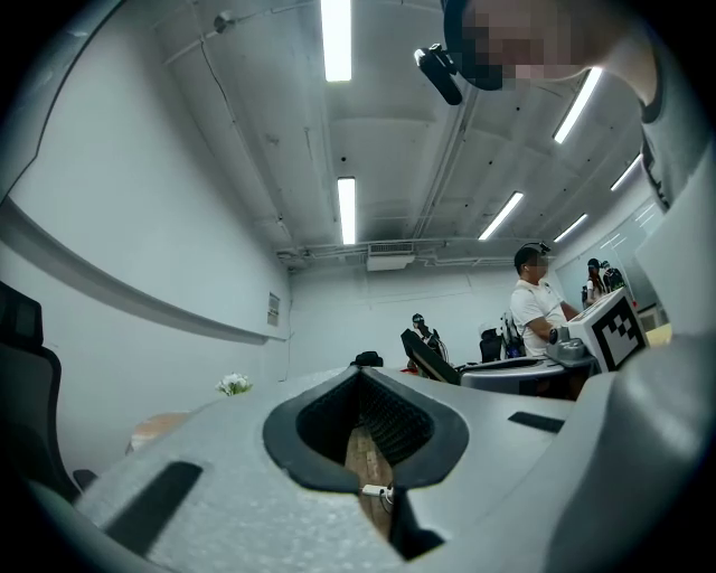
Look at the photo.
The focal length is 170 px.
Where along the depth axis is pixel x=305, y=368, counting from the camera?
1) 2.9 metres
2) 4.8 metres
1) 2.9 metres
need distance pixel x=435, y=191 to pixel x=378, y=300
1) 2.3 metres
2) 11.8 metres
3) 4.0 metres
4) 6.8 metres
1) 2.3 metres
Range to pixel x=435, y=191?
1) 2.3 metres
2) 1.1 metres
1) 2.3 metres
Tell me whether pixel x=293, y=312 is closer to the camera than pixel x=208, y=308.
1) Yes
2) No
2) No
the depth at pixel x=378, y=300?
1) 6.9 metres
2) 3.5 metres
2) 3.5 metres
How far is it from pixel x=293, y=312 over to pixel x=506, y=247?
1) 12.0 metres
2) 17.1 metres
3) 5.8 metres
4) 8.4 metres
3) 5.8 metres
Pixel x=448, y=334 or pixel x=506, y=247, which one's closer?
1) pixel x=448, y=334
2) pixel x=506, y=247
1) pixel x=448, y=334
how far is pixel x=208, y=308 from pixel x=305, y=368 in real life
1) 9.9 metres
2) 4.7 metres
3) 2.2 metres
3) 2.2 metres
